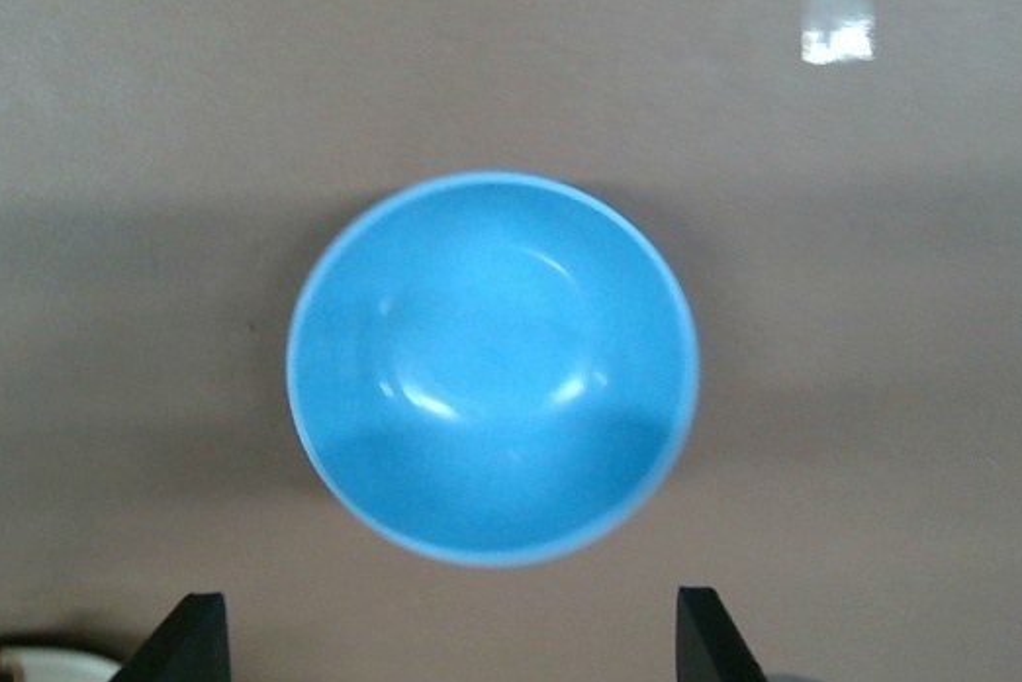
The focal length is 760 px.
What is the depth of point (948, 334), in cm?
31.3
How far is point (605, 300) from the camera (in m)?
0.28
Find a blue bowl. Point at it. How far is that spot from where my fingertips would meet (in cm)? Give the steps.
Where the fingertips would meet: pixel (455, 605), depth ≈ 16.4 cm
Blue bowl: pixel (494, 347), depth ≈ 29.4 cm
Forward = object depth - fingertip depth = 29.4 - 16.4 = 13.0 cm
Right of the fingertips ≈ 0.7 cm
Down from the fingertips ≈ -5.1 cm
Total distance = √(forward² + right² + down²) = √(13.0² + 0.7² + (-5.1)²) = 14.0 cm
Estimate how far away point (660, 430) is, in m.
0.26
